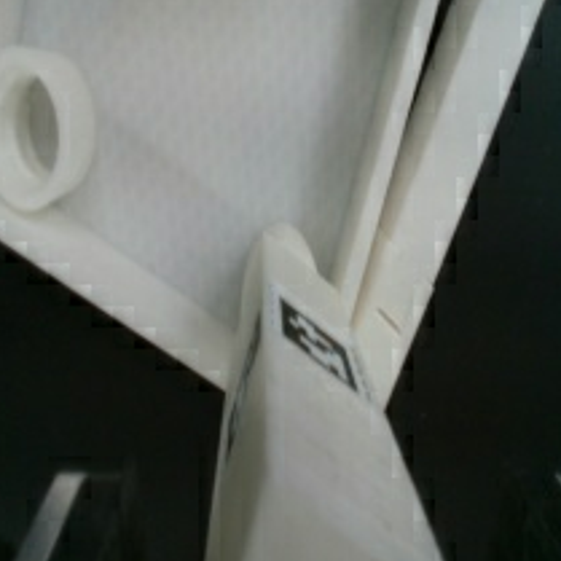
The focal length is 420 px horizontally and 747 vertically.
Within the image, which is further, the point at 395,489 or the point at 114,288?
the point at 114,288

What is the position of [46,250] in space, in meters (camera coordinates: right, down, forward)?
(-0.088, -0.006, 0.162)

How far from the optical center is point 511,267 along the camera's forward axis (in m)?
0.196

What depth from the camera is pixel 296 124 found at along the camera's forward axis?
0.183 meters

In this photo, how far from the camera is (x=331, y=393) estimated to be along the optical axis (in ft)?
0.297

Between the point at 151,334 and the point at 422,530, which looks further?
the point at 151,334

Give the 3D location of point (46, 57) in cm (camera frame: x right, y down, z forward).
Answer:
(-8.7, -4.7, 16.1)

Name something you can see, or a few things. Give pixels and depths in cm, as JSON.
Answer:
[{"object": "tabletop", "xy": [226, 173], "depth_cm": 18.5}, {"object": "round socket", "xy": [33, 124], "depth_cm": 17.9}]

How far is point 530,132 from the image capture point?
0.614 ft

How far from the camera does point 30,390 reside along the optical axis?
198mm

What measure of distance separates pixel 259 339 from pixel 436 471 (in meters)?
0.147

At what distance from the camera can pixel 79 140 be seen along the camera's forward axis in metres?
0.167

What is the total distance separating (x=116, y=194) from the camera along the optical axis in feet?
0.608

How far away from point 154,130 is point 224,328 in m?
0.057

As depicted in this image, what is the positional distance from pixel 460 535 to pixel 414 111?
0.126 meters

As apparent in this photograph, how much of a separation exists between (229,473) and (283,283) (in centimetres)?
4.4

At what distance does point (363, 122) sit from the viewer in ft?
0.602

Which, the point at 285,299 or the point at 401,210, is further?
the point at 401,210
